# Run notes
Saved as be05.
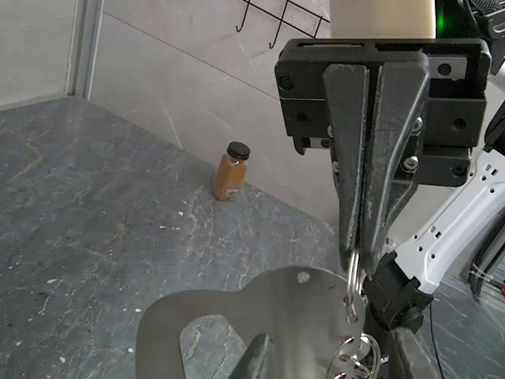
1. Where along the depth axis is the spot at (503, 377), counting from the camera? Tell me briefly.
The camera is 538 mm from the spot at (503, 377).
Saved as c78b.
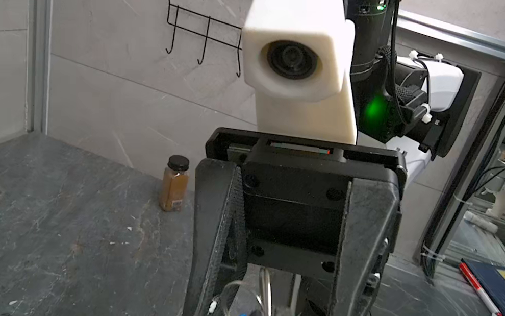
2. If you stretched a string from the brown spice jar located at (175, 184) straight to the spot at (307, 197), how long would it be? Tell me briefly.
Roughly 588 mm in a straight line.
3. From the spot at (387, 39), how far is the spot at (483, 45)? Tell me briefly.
It comes to 509 mm.
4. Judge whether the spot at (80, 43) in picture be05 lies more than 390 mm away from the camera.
Yep
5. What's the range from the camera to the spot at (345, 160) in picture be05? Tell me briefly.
Maybe 123 mm.
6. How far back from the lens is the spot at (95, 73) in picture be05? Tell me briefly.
About 907 mm.
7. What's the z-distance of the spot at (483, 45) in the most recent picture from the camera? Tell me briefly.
Estimated at 607 mm.
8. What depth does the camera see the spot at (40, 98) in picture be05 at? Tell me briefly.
Close to 836 mm.
